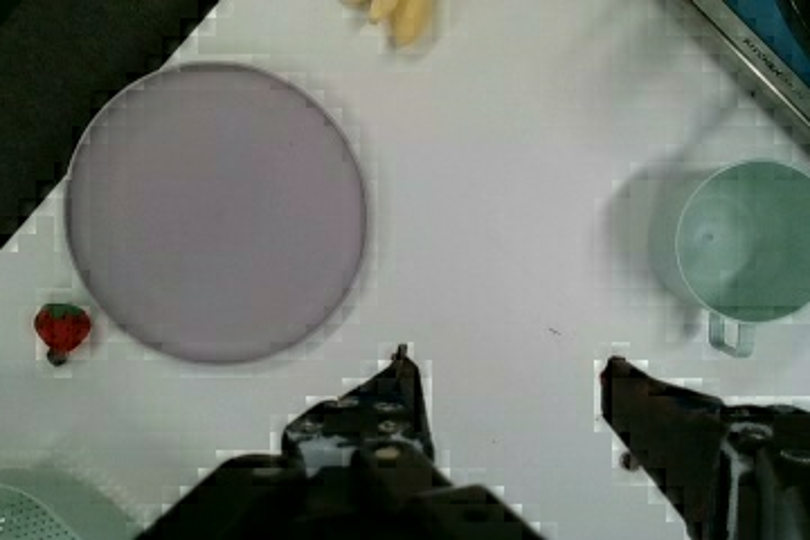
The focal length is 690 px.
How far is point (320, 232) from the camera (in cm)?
51.8
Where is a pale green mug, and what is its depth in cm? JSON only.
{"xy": [754, 239], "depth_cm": 52.7}
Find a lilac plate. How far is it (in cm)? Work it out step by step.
Location: (217, 210)
Edges: (66, 213), (365, 213)
Size in pixels = 365 − 66 = 299 px
Actual size ≈ 21.9 cm
Depth = focal length × actual size / size in pixels = 690 × 21.9 / 299 = 50.5 cm
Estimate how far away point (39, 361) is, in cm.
52.6
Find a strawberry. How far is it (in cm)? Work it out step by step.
Location: (61, 329)
Edges: (45, 343), (80, 308)
Size in pixels = √((80 − 45)² + (343 − 308)²) = 49 px
Actual size ≈ 3.5 cm
Depth = focal length × actual size / size in pixels = 690 × 3.5 / 49 = 49.3 cm
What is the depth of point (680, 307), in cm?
53.7
